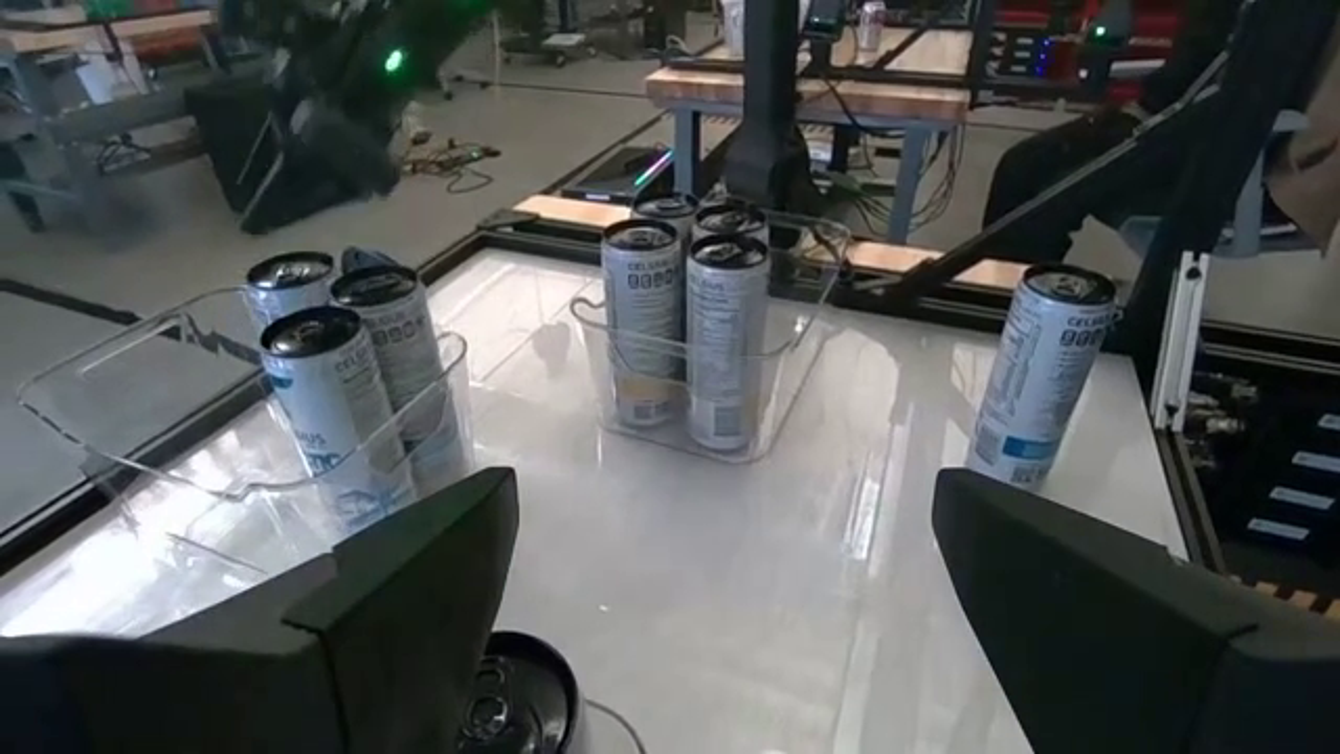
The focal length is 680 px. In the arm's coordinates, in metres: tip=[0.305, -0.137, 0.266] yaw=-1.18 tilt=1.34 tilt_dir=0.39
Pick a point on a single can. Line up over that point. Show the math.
Single can: at (1041, 378)
Going straight down, the gripper lands: below the picture
Offset right in the picture ≈ 0.229 m
Offset up in the picture ≈ 0.288 m
Picture right, in the arm's axes = (cos(yaw), sin(yaw)) = (cos(-1.18), sin(-1.18)) = (0.381, -0.925)
Picture up, in the arm's axes = (-sin(yaw), cos(yaw)) = (0.925, 0.381)
Move = offset right × picture right + offset up × picture up = 0.229 × (0.381, -0.925) + 0.288 × (0.925, 0.381) = (0.354, -0.102) m
Goal = tip + move = (0.305, -0.137) + (0.354, -0.102) = (0.659, -0.239) m
Length of the move = √(0.354² + (-0.102)²) = 0.368 m
Lined up already (within 0.02 m)? 0.368 ≥ 0.02, so no
